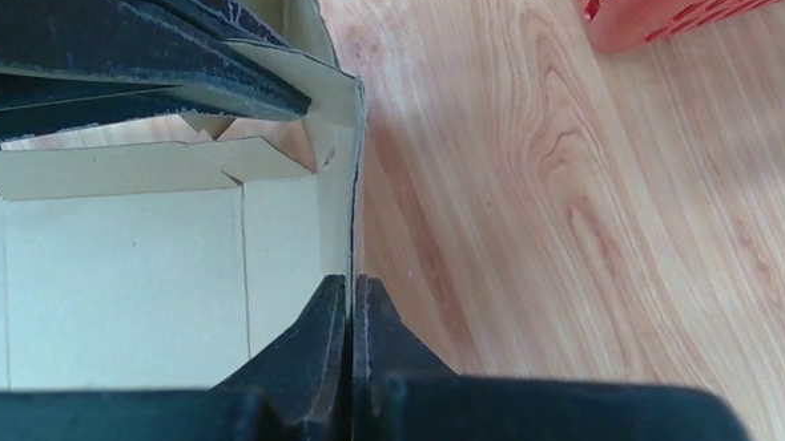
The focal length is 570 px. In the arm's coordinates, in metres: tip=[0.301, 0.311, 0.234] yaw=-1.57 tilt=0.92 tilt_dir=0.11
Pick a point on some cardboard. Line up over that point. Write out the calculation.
Cardboard: pixel (124, 271)
Where the gripper would land: (390, 261)
Gap right in the picture ≈ -0.176 m
Gap up in the picture ≈ -0.006 m
Picture right, in the arm's axes = (cos(yaw), sin(yaw)) = (cos(-1.57), sin(-1.57)) = (0.001, -1.000)
Picture up, in the arm's axes = (-sin(yaw), cos(yaw)) = (1.000, 0.001)
Move = gap right · picture right + gap up · picture up = -0.176 · (0.001, -1.000) + (-0.006) · (1.000, 0.001) = (-0.006, 0.176) m
New position = tip + move = (0.301, 0.311) + (-0.006, 0.176) = (0.295, 0.487) m
Distance to move = √((-0.006)² + 0.176²) = 0.176 m
Lined up already (within 0.02 m)? 0.176 ≥ 0.02, so no
